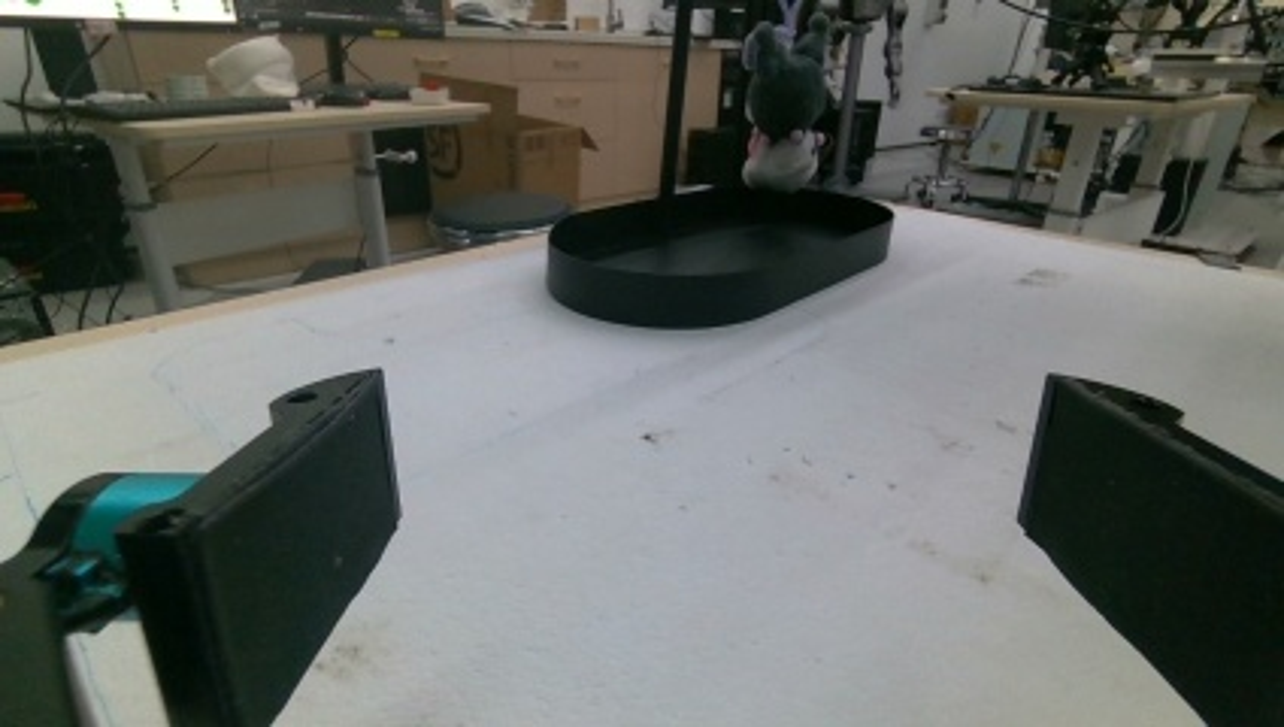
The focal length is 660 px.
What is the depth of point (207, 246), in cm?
168.7
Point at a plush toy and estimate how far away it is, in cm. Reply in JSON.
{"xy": [785, 86], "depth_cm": 48.4}
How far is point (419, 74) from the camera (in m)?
2.28
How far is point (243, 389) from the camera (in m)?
0.28
